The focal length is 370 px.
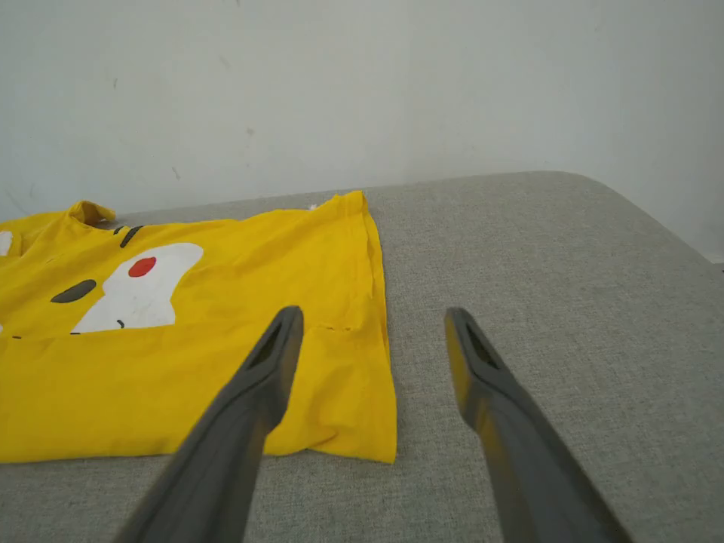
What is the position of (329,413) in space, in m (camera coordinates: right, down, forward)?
(-0.016, 0.073, 0.190)

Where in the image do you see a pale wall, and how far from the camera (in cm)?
[377,76], 48.6 cm

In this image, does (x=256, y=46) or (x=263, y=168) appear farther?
(x=263, y=168)

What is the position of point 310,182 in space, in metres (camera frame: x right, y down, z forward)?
(-0.080, -0.138, 0.577)

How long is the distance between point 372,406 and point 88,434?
0.493 feet

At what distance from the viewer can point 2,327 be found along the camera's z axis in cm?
27.1

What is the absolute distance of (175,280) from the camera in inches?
11.50

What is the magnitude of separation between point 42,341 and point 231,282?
0.409 ft

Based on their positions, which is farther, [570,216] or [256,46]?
[256,46]

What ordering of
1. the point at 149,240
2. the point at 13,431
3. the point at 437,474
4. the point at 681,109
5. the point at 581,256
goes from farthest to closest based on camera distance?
the point at 681,109 → the point at 149,240 → the point at 581,256 → the point at 13,431 → the point at 437,474

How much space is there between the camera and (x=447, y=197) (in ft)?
1.328

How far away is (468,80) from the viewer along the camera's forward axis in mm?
492

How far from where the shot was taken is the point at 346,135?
53.3 centimetres

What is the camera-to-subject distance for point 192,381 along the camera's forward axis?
0.215m

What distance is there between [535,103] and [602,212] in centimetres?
23.7

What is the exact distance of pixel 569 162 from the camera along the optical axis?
0.568 meters

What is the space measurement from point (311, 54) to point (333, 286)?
34.5 cm

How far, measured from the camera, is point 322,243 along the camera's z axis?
0.321 meters
